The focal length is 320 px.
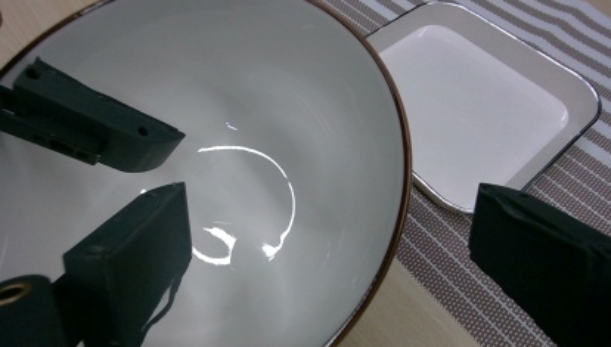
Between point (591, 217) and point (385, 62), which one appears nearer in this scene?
point (591, 217)

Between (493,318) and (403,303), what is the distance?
1.86 inches

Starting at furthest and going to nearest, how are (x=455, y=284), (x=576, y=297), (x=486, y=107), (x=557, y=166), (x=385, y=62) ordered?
(x=385, y=62) → (x=486, y=107) → (x=557, y=166) → (x=455, y=284) → (x=576, y=297)

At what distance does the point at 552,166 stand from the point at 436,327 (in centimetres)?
13.6

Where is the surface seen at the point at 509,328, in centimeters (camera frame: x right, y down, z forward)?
(10.7, 8.1, 16.7)

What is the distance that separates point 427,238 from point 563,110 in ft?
0.486

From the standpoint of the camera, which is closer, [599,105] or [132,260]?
[132,260]

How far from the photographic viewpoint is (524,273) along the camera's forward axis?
0.074 m

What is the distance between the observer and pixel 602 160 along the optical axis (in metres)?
0.216

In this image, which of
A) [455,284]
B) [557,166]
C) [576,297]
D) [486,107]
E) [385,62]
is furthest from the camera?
[385,62]

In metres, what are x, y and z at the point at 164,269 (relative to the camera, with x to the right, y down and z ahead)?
(-0.033, 0.023, 0.075)

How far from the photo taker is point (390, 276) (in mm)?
180

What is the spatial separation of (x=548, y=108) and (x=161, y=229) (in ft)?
0.888

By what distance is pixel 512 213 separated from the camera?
0.075m

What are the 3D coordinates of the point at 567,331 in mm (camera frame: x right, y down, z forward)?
(53, 32, 65)

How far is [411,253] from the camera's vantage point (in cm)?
18.6

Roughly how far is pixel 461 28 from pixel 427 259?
0.198 m

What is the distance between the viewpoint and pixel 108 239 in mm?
61

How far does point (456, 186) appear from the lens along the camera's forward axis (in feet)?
0.669

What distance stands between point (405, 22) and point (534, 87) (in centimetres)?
11.1

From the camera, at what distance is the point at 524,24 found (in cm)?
28.2

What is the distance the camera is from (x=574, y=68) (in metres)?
0.256

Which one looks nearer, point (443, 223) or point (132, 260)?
point (132, 260)
